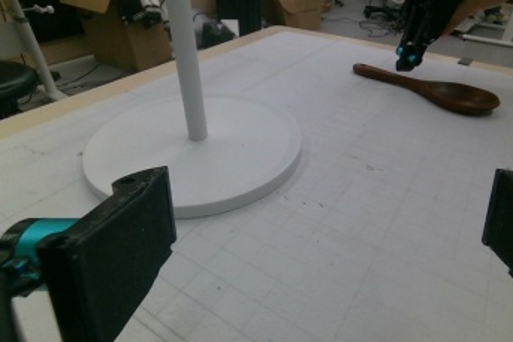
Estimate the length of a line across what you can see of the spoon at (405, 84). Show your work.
Real size ≈ 20.9 cm
Edges: (355, 72), (496, 107)
Apparent size = sqrt((496 - 355)^2 + (107 - 72)^2) = 145 px
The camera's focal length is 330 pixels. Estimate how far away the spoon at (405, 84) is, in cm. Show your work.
Distance = focal length * real size / apparent size = 330 * 20.9 / 145 = 47.6 cm
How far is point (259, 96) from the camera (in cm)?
44.7
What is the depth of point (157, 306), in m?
0.19
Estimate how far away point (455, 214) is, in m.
0.27
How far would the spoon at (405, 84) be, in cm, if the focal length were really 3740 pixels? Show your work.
Distance = focal length * real size / apparent size = 3740 * 20.9 / 145 = 539.1 cm
